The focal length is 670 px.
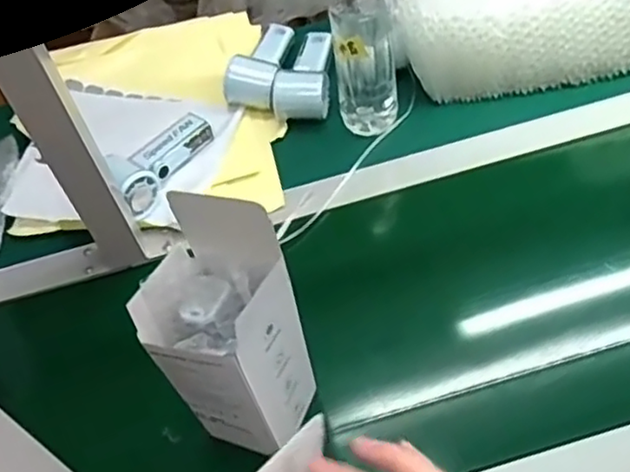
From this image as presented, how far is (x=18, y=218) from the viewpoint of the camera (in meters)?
0.739

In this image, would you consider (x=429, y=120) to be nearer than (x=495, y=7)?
No

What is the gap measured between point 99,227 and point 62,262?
0.325 feet

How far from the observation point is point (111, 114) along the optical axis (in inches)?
32.37

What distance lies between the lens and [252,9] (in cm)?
150.3

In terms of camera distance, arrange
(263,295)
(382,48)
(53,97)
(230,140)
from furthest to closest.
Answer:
(230,140) > (382,48) > (53,97) > (263,295)

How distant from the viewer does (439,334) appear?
4.140ft

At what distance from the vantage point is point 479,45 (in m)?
0.734

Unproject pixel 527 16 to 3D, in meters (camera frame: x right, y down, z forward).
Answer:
(0.227, -0.236, 0.720)

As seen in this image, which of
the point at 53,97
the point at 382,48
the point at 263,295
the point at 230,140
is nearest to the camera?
the point at 263,295

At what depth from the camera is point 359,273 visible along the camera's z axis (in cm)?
125.7

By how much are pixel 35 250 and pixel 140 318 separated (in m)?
0.339

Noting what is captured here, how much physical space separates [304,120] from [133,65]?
239 mm

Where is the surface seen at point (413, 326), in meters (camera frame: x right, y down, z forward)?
(0.185, 0.170, 1.261)

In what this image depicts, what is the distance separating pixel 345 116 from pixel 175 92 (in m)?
0.226

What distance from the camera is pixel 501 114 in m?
0.803

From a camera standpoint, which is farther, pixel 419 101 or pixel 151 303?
pixel 419 101

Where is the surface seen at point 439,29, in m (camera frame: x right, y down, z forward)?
(0.133, -0.222, 0.719)

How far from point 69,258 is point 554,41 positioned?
22.68 inches

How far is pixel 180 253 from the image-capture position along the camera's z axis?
1.518ft

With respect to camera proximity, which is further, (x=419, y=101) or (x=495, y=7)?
(x=419, y=101)

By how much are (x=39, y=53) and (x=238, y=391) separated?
0.959 feet

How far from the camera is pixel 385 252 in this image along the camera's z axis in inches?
48.12
